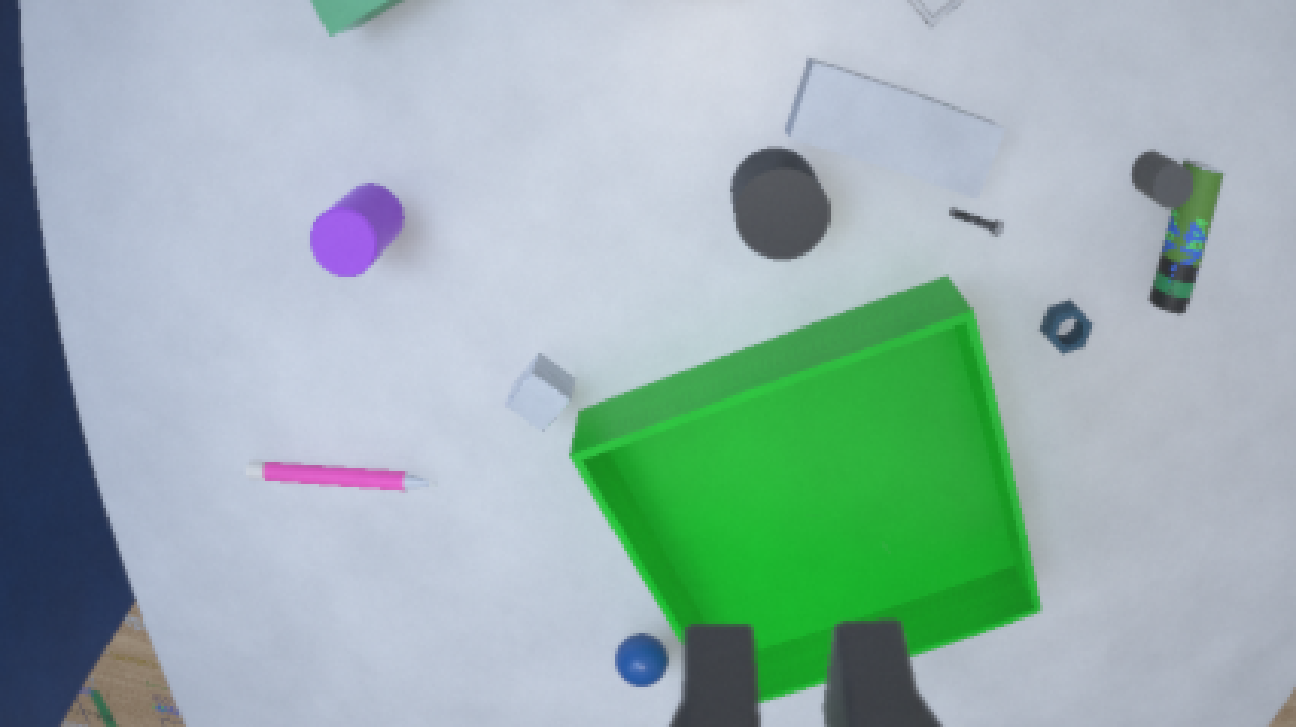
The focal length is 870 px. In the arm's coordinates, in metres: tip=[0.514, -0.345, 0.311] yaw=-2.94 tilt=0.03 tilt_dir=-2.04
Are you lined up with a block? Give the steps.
Block: pixel (892, 129)
Spot straight below the gripper: (723, 175)
Gap right in the image ≈ 0.061 m
Gap up in the image ≈ 0.023 m
Image right, in the arm's axes = (cos(yaw), sin(yaw)) = (cos(-2.94), sin(-2.94)) = (-0.980, -0.200)
Image up, in the arm's axes = (-sin(yaw), cos(yaw)) = (0.200, -0.980)
Move = gap right × image right + gap up × image up = 0.061 × (-0.980, -0.200) + 0.023 × (0.200, -0.980) = (-0.055, -0.035) m
Goal = tip + move = (0.514, -0.345) + (-0.055, -0.035) = (0.459, -0.380) m
Length of the move = √((-0.055)² + (-0.035)²) = 0.065 m
Lined up (within 0.02 m)? 0.065 ≥ 0.02, so no
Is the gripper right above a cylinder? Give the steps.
Cylinder: pixel (780, 205)
Spot straight below the gripper: (723, 175)
Gap right in the image ≈ 0.018 m
Gap up in the image ≈ -0.002 m
Image right, in the arm's axes = (cos(yaw), sin(yaw)) = (cos(-2.94), sin(-2.94)) = (-0.980, -0.200)
Image up, in the arm's axes = (-sin(yaw), cos(yaw)) = (0.200, -0.980)
Move = gap right × image right + gap up × image up = 0.018 × (-0.980, -0.200) + (-0.002) × (0.200, -0.980) = (-0.018, -0.002) m
Goal = tip + move = (0.514, -0.345) + (-0.018, -0.002) = (0.496, -0.347) m
Length of the move = √((-0.018)² + (-0.002)²) = 0.018 m
Lined up (within 0.02 m)? 0.018 < 0.02, so yes
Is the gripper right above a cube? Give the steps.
Cube: pixel (540, 393)
Spot straight below the gripper: (723, 175)
Gap right in the image ≈ -0.076 m
Gap up in the image ≈ -0.083 m
Image right, in the arm's axes = (cos(yaw), sin(yaw)) = (cos(-2.94), sin(-2.94)) = (-0.980, -0.200)
Image up, in the arm's axes = (-sin(yaw), cos(yaw)) = (0.200, -0.980)
Move = gap right × image right + gap up × image up = -0.076 × (-0.980, -0.200) + (-0.083) × (0.200, -0.980) = (0.058, 0.097) m
Goal = tip + move = (0.514, -0.345) + (0.058, 0.097) = (0.572, -0.248) m
Length of the move = √(0.058² + 0.097²) = 0.113 m
Lined up (within 0.02 m)? 0.113 ≥ 0.02, so no
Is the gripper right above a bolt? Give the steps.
Bolt: pixel (978, 220)
Spot straight below the gripper: (723, 175)
Gap right in the image ≈ 0.101 m
Gap up in the image ≈ -0.016 m
Image right, in the arm's axes = (cos(yaw), sin(yaw)) = (cos(-2.94), sin(-2.94)) = (-0.980, -0.200)
Image up, in the arm's axes = (-sin(yaw), cos(yaw)) = (0.200, -0.980)
Move = gap right × image right + gap up × image up = 0.101 × (-0.980, -0.200) + (-0.016) × (0.200, -0.980) = (-0.102, -0.005) m
Goal = tip + move = (0.514, -0.345) + (-0.102, -0.005) = (0.412, -0.350) m
Length of the move = √((-0.102)² + (-0.005)²) = 0.102 m
Lined up (within 0.02 m)? 0.102 ≥ 0.02, so no
